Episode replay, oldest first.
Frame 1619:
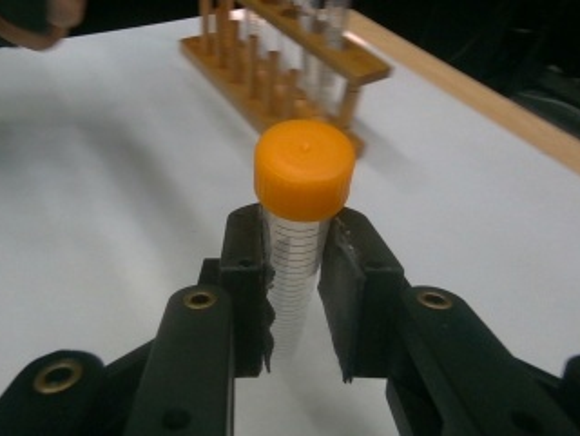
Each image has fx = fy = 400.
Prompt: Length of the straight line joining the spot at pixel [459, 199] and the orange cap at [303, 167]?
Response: 0.306 m

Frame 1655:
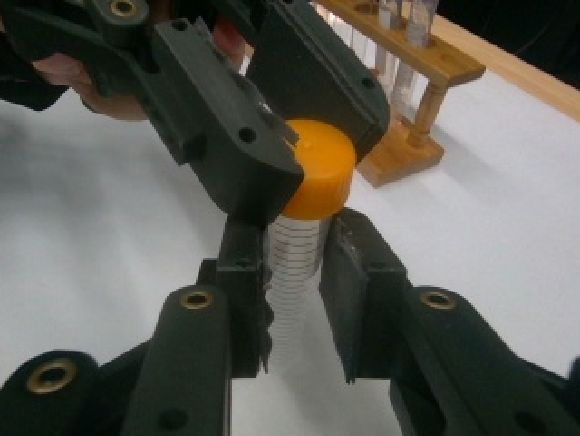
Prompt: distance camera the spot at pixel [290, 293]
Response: 0.101 m

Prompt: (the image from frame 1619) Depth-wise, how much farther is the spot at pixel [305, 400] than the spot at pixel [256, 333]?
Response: 0.134 m

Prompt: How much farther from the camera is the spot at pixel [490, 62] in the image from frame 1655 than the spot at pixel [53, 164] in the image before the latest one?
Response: 0.200 m

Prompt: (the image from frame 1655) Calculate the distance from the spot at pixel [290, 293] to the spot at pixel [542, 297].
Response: 0.223 m

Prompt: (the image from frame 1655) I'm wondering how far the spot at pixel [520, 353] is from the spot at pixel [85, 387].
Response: 0.243 m

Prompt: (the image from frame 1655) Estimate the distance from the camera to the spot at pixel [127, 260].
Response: 0.243 m

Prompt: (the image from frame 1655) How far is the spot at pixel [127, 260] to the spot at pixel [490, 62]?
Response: 0.481 m

